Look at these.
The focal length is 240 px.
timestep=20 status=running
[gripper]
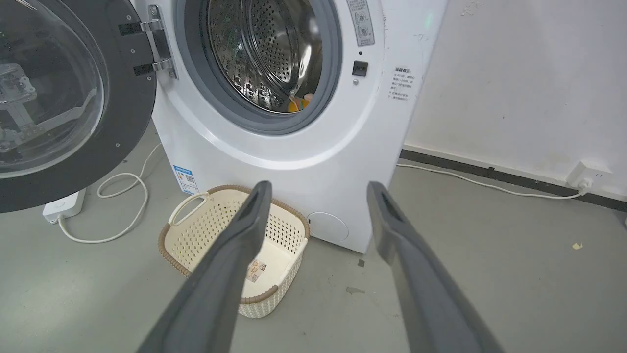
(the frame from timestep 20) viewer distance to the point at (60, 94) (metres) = 0.347
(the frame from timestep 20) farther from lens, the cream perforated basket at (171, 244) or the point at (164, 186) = point at (164, 186)
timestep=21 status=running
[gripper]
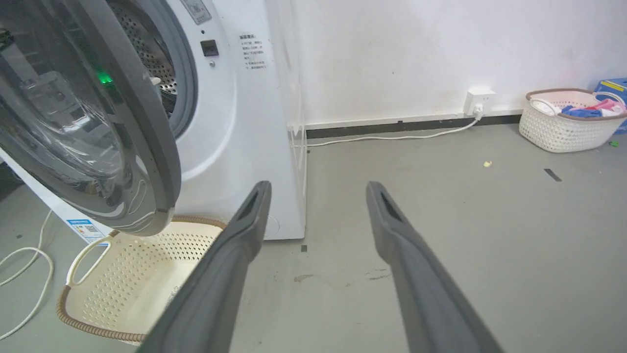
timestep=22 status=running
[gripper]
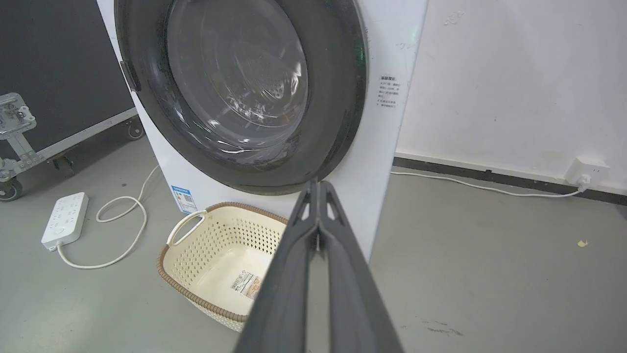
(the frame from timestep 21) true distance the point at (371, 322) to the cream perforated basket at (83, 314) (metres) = 0.553
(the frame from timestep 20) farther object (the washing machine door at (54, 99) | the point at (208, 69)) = point at (208, 69)
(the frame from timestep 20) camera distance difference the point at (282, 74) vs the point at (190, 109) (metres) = 0.270
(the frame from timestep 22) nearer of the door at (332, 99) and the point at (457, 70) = door at (332, 99)
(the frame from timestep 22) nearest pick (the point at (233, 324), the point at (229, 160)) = point at (233, 324)
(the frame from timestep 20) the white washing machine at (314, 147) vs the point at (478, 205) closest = white washing machine at (314, 147)
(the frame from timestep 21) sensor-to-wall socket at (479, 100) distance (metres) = 0.913
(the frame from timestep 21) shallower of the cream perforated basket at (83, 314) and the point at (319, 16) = cream perforated basket at (83, 314)
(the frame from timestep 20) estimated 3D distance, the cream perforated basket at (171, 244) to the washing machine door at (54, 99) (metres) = 0.337
